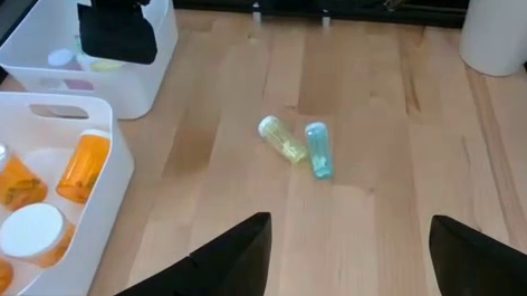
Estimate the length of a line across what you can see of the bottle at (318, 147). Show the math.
Real size ≈ 6.6 cm
Opposite edges: (314, 123), (324, 178)
Size in pixels = √((324 - 314)² + (178 - 123)²) = 56 px
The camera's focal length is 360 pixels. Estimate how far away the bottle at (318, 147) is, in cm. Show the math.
Distance = focal length × real size / size in pixels = 360 × 6.6 / 56 = 42.4 cm
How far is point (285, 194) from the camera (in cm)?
39.4
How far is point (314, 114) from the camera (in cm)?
45.8
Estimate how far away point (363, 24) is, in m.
0.570
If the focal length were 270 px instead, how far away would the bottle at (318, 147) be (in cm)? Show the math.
Distance = focal length × real size / size in pixels = 270 × 6.6 / 56 = 31.8 cm
